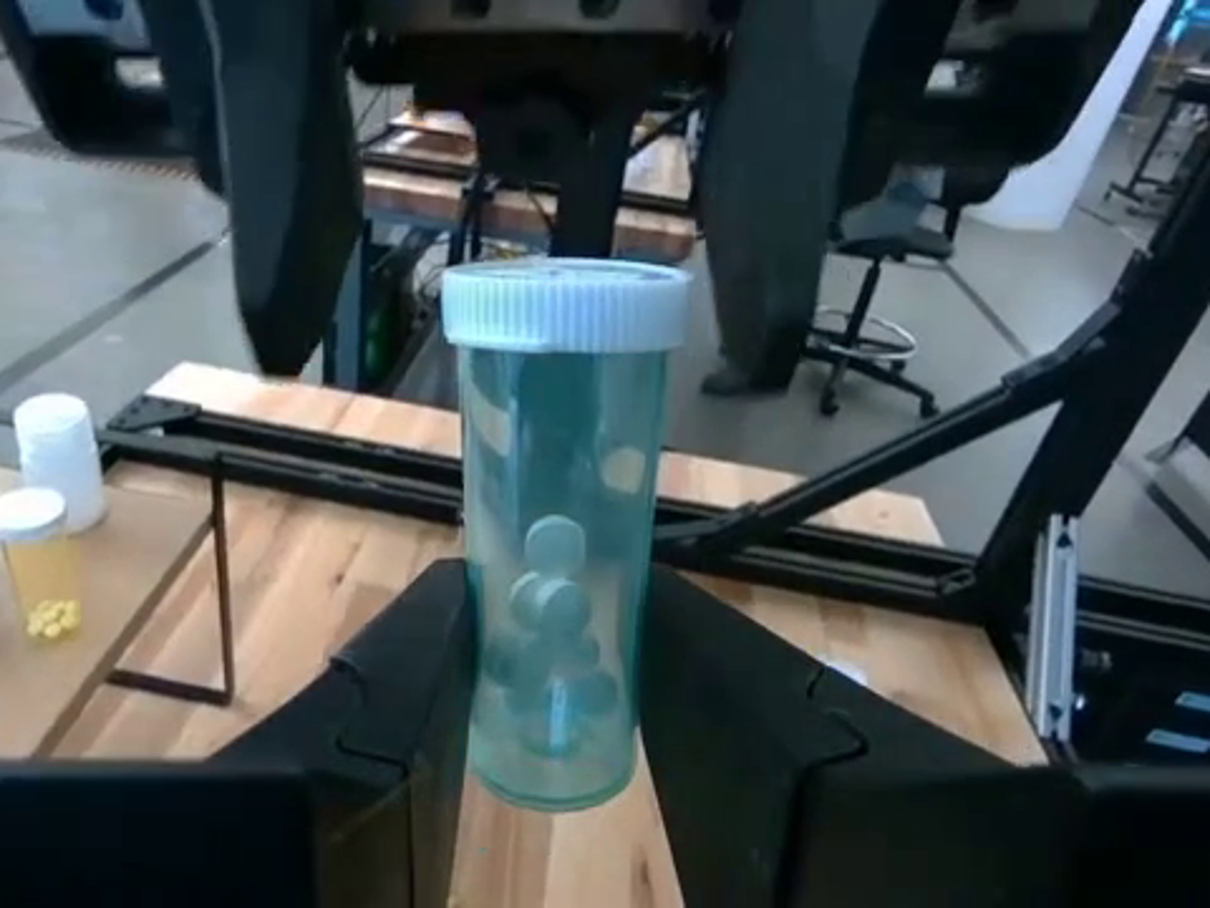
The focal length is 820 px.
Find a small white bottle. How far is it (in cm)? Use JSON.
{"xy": [56, 432], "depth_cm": 36.9}
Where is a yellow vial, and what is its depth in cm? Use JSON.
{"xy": [26, 513], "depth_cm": 31.5}
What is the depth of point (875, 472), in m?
0.585
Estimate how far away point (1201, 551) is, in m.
2.281
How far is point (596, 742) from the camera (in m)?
0.099
